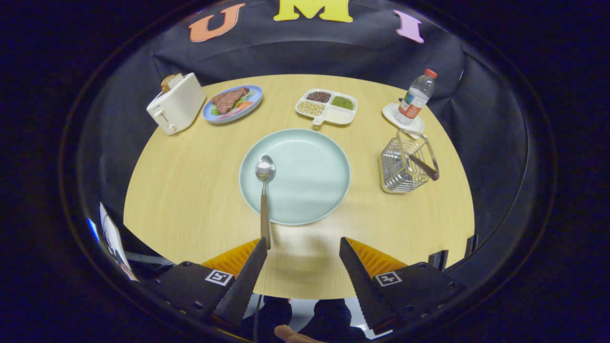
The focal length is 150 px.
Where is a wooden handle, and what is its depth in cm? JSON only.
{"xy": [423, 167], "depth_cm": 19.4}
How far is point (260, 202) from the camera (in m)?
0.256
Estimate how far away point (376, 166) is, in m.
0.309
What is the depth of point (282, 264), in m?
0.208
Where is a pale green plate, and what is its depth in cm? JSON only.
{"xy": [314, 190], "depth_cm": 27.2}
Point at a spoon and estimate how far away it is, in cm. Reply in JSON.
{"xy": [264, 190], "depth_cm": 24.8}
